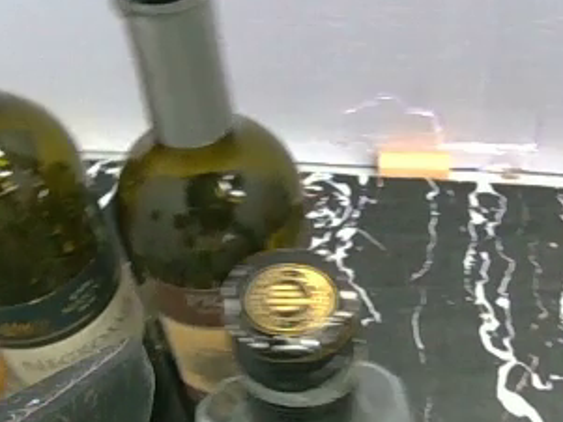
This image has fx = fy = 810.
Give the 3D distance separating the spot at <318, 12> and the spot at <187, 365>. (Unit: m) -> 0.255 m
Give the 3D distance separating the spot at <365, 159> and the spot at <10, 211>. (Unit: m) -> 0.312 m
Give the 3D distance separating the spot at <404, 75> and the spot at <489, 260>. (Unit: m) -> 0.134 m
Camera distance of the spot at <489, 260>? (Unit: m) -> 0.514 m
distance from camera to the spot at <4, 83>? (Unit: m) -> 0.591 m
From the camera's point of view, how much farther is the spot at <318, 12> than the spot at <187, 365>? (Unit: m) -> 0.156 m
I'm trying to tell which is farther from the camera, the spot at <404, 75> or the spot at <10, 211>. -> The spot at <404, 75>
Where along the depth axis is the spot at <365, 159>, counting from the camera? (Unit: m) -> 0.578 m
